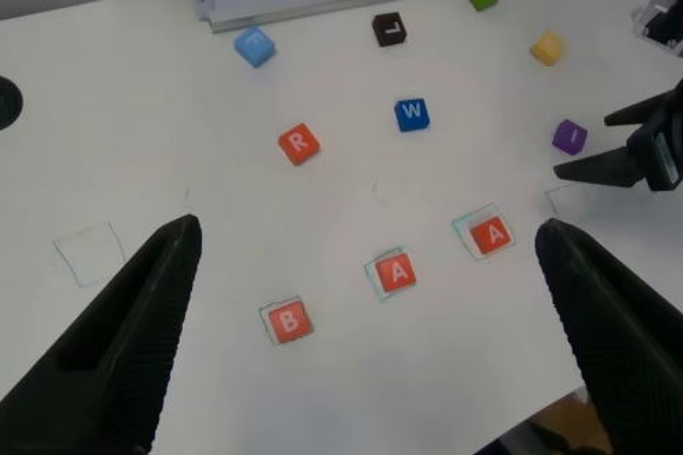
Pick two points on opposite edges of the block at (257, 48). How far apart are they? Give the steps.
Physical size ~ 3.5 cm
Edge pixels: (242, 33), (268, 59)
Size in the image = sqrt((268 - 242)**2 + (59 - 33)**2) = 37 px
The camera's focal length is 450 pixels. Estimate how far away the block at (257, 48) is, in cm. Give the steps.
Depth = focal length * physical size / size in the image = 450 * 3.5 / 37 = 42.6 cm
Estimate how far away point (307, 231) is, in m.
0.436
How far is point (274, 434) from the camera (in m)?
0.390
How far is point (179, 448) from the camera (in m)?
0.374
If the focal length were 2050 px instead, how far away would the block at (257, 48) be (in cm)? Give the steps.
Depth = focal length * physical size / size in the image = 2050 * 3.5 / 37 = 193.9 cm
